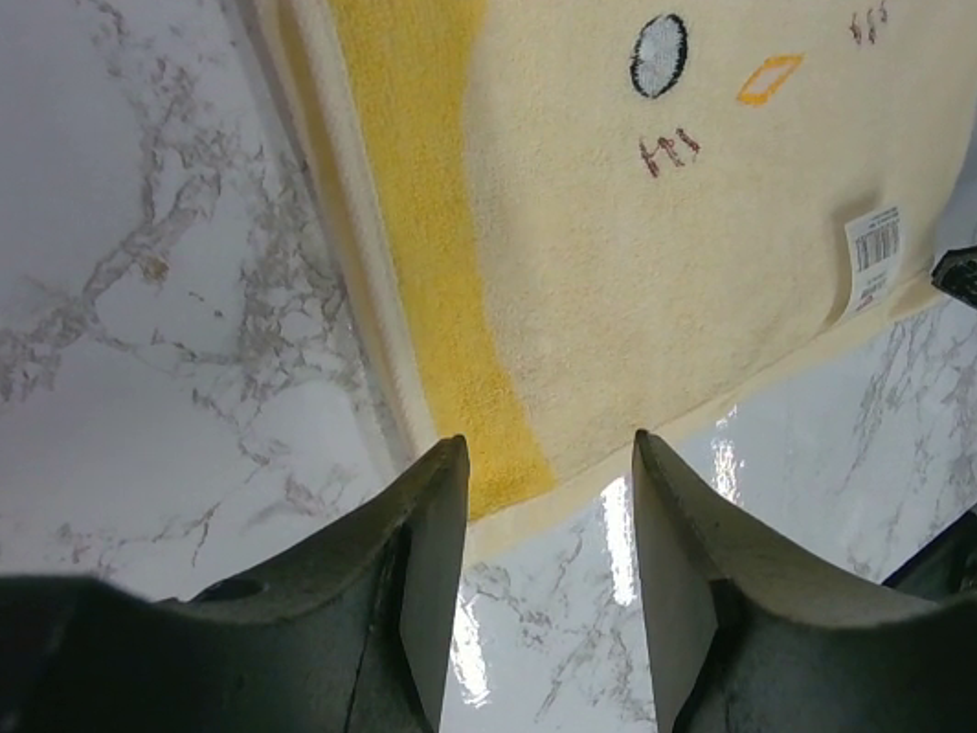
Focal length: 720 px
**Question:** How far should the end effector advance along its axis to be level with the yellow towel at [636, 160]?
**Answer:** About 88 mm along the axis.

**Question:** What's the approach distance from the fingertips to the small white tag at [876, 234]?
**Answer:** Around 133 mm to go.

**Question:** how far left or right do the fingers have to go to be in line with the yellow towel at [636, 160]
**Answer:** Best guess: 24 mm right.

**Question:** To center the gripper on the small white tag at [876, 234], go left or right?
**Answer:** It's right for the small white tag at [876, 234].

